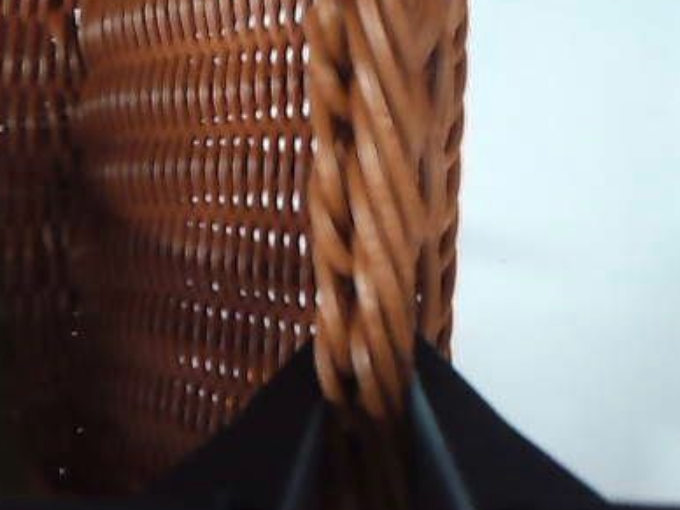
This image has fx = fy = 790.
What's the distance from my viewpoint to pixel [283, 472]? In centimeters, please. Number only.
8.8

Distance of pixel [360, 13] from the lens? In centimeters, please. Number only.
10.3

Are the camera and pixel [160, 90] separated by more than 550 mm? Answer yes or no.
No

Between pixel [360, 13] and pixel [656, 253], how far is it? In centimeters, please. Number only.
22.7

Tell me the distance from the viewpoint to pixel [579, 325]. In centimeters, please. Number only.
30.4

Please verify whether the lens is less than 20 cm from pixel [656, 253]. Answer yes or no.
No

